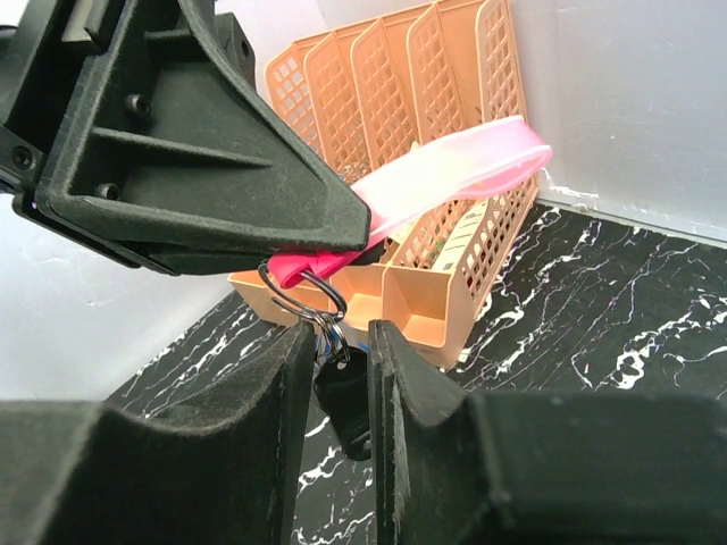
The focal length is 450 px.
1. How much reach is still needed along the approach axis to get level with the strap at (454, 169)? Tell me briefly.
2.2 cm ahead.
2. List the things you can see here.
Black gripper parts, a pink strap, metal rings, a black object hanging from them, a peach plastic organizer and a black marble-patterned surface are in view.
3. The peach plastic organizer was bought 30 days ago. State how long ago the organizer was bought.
30 days ago
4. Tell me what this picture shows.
Black grippers hold a pink strap with metal rings and a black object attached, in front of a peach plastic organizer on a dark marbled surface.
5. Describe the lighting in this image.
Bright, with the pink strap partly washed out
